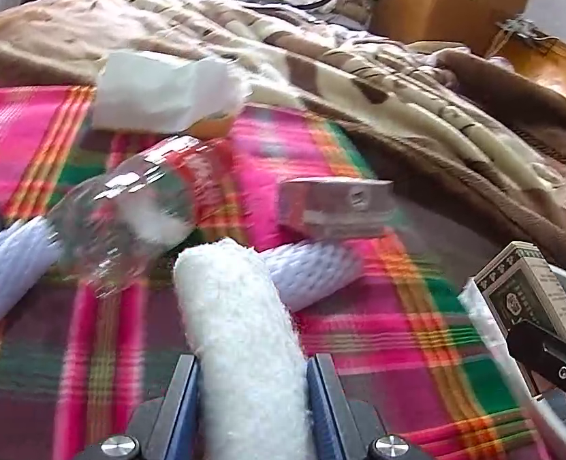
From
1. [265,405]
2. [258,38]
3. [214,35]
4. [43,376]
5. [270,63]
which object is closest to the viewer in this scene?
[265,405]

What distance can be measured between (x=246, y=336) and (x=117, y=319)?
0.389 ft

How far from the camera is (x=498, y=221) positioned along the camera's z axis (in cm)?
60.3

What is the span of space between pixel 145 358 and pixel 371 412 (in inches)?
5.31

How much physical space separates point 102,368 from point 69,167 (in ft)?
0.605

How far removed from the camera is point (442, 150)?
69.7 cm

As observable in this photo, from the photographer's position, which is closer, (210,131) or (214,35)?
(210,131)

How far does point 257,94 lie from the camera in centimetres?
61.9

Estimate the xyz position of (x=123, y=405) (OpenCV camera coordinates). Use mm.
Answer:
(-71, 78, 167)

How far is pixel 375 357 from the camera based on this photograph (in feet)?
0.749

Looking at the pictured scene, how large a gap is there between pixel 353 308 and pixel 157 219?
12.9 cm

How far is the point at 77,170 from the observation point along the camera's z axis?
0.296 m

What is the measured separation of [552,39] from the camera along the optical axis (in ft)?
4.852

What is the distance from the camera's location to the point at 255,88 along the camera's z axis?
2.057 feet

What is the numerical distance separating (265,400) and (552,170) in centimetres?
102.6

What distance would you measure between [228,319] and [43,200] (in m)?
0.213

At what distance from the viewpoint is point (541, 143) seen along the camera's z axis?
0.997 m

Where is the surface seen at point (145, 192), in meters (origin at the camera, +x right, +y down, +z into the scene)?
(-0.071, -0.020, 0.210)

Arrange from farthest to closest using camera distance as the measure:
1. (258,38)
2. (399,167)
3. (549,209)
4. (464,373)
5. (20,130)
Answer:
(258,38), (549,209), (399,167), (20,130), (464,373)

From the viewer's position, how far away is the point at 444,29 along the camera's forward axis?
5.952 ft

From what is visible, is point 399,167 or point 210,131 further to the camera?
point 399,167

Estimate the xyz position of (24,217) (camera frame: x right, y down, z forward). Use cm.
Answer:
(-17.0, -1.1, 24.0)

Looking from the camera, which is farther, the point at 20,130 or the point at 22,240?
the point at 20,130
